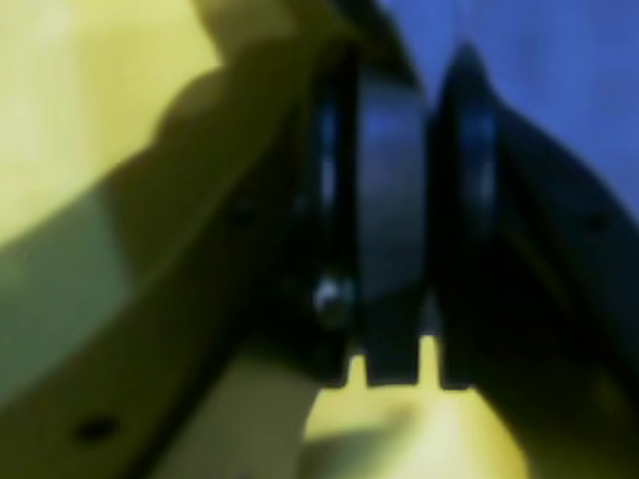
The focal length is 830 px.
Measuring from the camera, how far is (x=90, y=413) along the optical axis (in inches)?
2.45

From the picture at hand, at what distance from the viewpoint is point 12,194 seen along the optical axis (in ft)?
0.348

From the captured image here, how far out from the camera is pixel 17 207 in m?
0.107

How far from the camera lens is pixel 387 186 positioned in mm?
93

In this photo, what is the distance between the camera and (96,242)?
11.3 centimetres

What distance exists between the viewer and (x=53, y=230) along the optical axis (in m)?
0.111

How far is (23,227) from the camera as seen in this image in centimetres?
10.8

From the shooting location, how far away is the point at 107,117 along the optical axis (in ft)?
0.352
